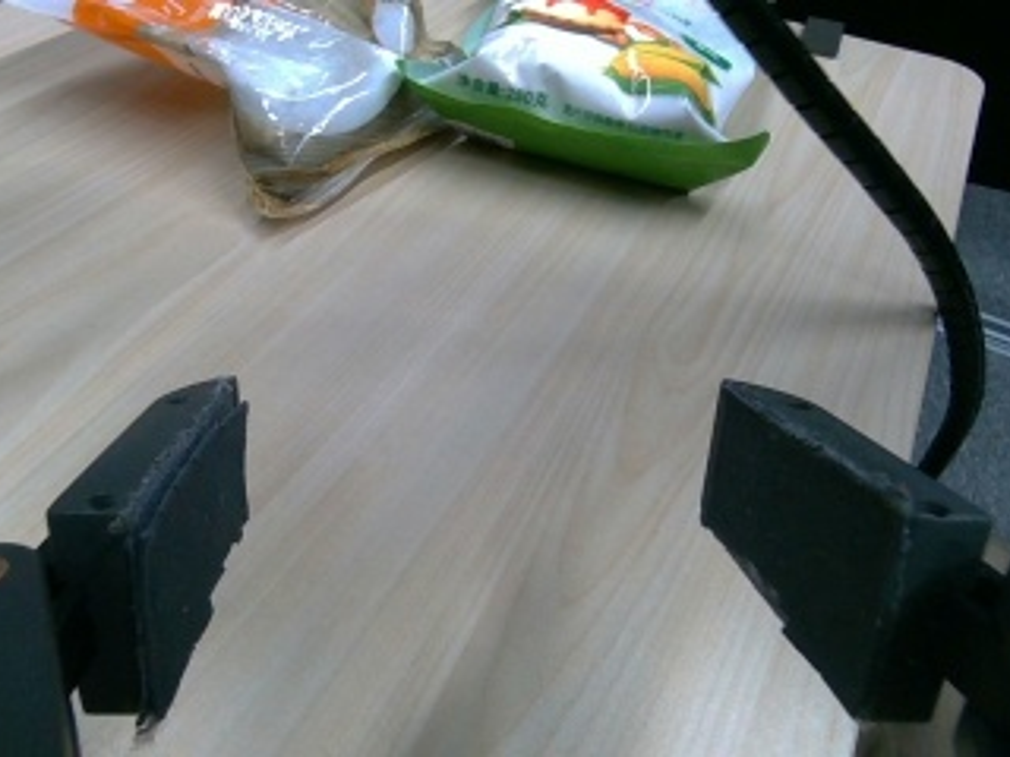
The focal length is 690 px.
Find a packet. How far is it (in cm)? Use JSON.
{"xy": [601, 83], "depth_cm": 25.4}
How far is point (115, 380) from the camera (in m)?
0.213
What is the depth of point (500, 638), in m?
0.164
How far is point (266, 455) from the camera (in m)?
0.197
